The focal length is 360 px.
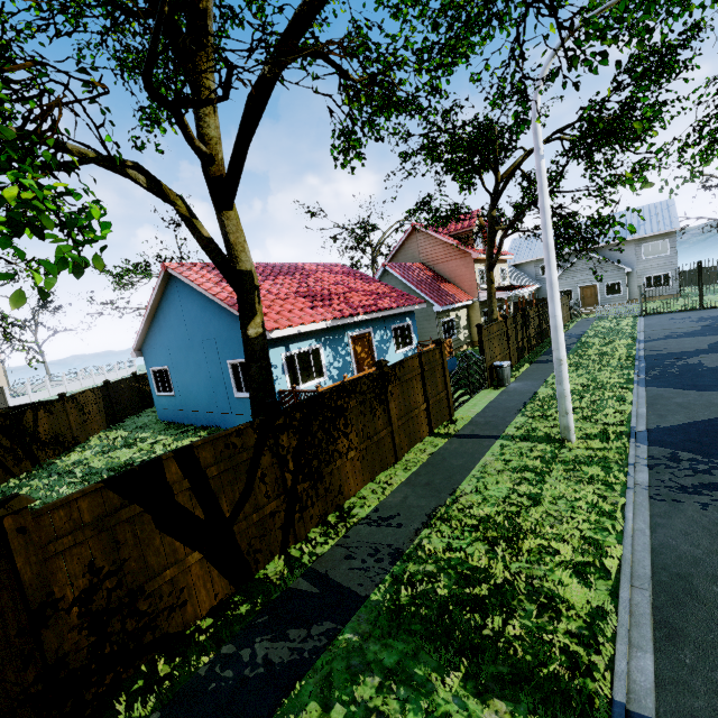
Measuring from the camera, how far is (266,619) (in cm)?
493

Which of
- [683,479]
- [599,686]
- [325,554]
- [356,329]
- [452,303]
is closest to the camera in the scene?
[599,686]

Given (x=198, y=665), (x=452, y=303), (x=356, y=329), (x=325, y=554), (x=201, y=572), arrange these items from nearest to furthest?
(x=198, y=665)
(x=201, y=572)
(x=325, y=554)
(x=356, y=329)
(x=452, y=303)

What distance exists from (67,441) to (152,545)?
1493cm

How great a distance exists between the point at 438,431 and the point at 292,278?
387 inches

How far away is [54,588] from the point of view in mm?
3850

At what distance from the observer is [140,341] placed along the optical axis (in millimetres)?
17547

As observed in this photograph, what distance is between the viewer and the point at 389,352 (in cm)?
1742

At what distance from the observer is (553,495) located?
22.2ft

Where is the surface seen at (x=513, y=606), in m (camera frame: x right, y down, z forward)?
(1.96, 3.15, 4.57)

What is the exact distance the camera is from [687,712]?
3254 mm

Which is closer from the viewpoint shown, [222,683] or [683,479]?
[222,683]

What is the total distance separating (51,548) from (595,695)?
574 centimetres

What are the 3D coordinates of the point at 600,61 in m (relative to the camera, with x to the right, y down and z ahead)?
(3.53, -4.35, 5.24)

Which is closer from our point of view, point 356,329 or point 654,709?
point 654,709

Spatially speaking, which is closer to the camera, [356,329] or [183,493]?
[183,493]

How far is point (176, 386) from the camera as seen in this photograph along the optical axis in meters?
16.4

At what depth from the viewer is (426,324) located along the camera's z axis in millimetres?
22484

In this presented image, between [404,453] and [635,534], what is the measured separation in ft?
16.2

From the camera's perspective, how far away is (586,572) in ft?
16.2

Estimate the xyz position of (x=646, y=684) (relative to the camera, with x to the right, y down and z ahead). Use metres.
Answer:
(2.83, 3.21, 3.53)

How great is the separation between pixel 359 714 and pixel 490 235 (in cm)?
2016

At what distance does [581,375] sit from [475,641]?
507 inches
